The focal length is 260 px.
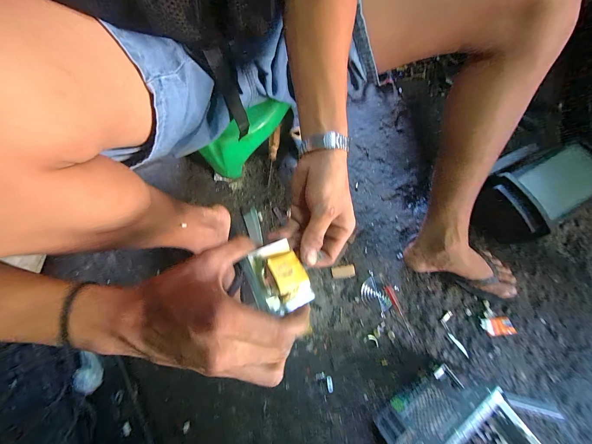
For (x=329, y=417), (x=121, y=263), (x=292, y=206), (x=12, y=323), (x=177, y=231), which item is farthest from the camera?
(x=121, y=263)

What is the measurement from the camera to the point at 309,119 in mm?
310

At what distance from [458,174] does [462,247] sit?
0.148 meters

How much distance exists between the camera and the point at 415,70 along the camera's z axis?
66.7 cm

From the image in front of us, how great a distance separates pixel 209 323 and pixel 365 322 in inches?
18.99

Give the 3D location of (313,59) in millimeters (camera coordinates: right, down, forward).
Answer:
(21, -187, 298)

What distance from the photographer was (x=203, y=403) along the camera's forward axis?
21.49 inches

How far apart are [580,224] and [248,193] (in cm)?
82.2

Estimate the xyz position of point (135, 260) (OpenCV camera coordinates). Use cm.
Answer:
(-38.0, 9.1, 61.1)

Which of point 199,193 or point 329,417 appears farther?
point 199,193

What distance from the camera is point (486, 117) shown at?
40.2 cm

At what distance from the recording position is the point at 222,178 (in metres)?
0.630

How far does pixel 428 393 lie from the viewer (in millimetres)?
497

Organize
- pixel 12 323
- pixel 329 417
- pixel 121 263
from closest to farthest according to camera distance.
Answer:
pixel 12 323 → pixel 329 417 → pixel 121 263

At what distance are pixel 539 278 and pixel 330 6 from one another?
2.426 feet

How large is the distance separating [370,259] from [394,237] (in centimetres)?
7.9

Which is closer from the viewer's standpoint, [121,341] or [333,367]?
[121,341]

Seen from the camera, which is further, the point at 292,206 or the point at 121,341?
the point at 292,206

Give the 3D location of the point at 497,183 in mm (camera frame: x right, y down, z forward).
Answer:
(402, -76, 515)

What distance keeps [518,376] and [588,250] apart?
1.152 feet

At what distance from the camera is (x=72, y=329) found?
18.7 cm

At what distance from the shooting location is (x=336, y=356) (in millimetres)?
565

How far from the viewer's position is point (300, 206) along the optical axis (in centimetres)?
32.3
